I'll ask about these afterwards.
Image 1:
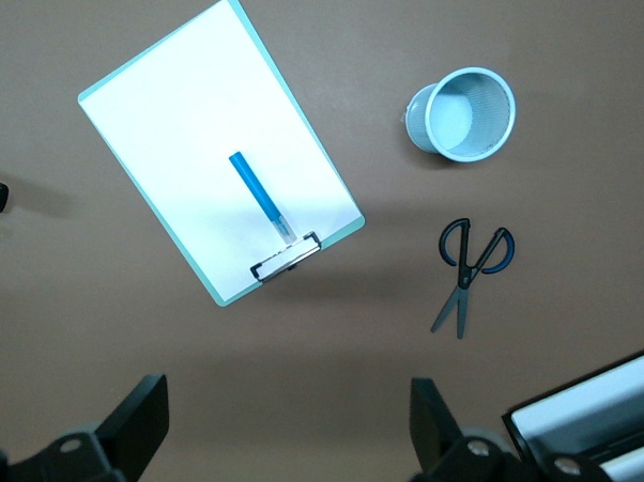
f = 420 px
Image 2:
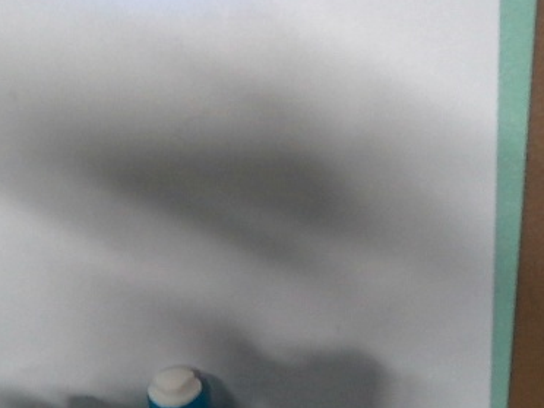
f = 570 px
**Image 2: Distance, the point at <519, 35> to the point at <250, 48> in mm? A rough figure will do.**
68 mm

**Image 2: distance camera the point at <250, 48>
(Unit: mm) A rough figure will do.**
146 mm

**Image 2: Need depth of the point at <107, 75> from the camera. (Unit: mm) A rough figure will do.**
146 mm

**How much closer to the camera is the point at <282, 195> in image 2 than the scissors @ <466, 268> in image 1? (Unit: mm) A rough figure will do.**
383 mm

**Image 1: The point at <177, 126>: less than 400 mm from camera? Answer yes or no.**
no

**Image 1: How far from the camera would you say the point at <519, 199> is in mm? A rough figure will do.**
522 mm

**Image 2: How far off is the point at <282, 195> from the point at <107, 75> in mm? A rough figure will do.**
56 mm

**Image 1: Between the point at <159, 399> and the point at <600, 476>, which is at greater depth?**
the point at <159, 399>

